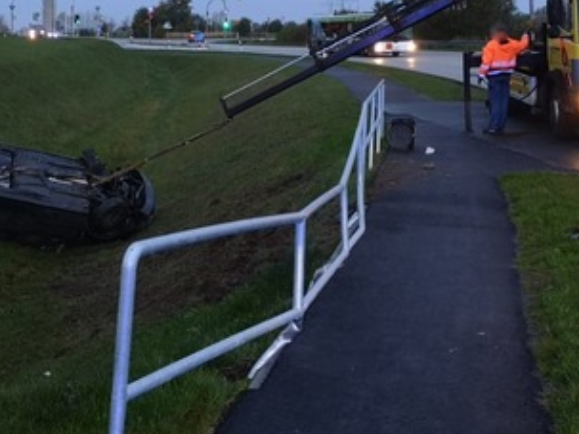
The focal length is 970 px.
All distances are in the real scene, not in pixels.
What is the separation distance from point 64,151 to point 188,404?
21.0 meters

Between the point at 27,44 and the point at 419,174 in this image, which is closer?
the point at 419,174

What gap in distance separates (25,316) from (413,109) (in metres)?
13.4

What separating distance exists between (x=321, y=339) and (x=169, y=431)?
1903mm

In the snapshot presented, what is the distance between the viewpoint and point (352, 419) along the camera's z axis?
5.26 metres

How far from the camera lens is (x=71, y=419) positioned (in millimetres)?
5086

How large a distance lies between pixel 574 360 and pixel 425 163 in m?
8.98

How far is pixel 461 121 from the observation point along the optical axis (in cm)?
2109

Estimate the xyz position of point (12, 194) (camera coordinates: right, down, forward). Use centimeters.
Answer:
(-438, -36, 1516)

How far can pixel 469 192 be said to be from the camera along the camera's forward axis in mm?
12367

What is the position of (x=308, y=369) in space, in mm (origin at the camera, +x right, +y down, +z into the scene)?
(110, 913, 6019)

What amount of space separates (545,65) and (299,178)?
6.36 metres

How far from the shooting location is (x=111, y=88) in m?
40.0

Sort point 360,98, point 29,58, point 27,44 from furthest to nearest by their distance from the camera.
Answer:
1. point 27,44
2. point 29,58
3. point 360,98

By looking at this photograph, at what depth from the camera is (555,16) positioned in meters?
17.1

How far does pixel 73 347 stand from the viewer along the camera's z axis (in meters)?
10.7

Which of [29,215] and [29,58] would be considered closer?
[29,215]

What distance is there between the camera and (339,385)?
5.78 metres

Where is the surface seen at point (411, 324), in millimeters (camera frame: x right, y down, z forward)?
(855, 739, 7007)

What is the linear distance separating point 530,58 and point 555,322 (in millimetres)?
13562

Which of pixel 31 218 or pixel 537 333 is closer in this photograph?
pixel 537 333

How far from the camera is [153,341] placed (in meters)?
7.87

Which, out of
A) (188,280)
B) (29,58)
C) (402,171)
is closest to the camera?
(188,280)
